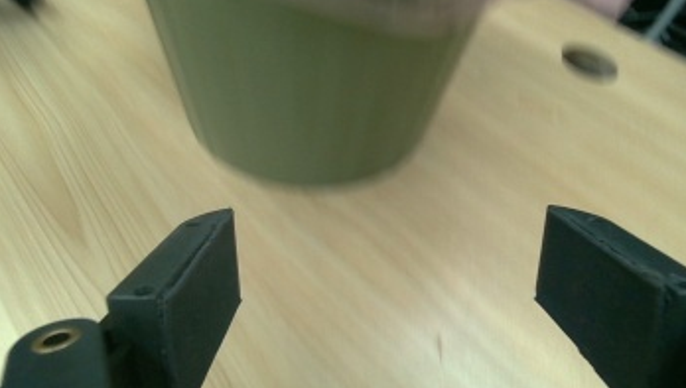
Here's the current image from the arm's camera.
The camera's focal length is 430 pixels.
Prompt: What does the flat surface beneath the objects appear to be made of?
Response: Wood or wood-effect laminate

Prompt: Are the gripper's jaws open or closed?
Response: Open

Prompt: How far is the bin at pixel (308,81) from where the picture was taken?
Response: Estimated at 18.6 cm.

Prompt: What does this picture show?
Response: A blurry close-up of a green, tapered container standing on a light wood-grain surface, with two dark gripper fingers in the foreground.

Prompt: Is the surface at (683,18) nearer the camera than the surface at (407,168) is?
Response: no

